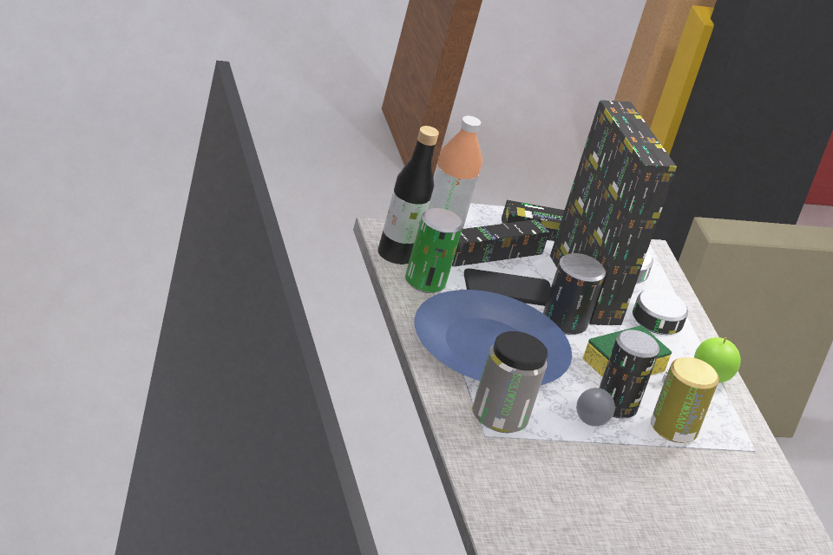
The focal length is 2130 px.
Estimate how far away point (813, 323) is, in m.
4.72
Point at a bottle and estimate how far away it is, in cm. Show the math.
Location: (409, 200)
Edges: (393, 190), (429, 199)
Span in the image = √((429 - 393)² + (199 - 190)²) = 37 px
Physical span ≈ 5.8 cm
Depth = focal length × physical span / span in the image = 2130 × 5.8 / 37 = 333.9 cm
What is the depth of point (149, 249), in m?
4.95
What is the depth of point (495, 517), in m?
2.92
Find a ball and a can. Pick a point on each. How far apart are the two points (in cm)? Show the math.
Ball: pixel (595, 407), depth ≈ 311.1 cm
Can: pixel (574, 292), depth ≈ 328.9 cm
Offset in the image plane ≈ 16.7 cm
Depth offset = 328.9 - 311.1 = 17.8 cm
Straight-line distance = √(offset in the image plane² + depth offset²) = √(16.7² + 17.8²) = 24.4 cm
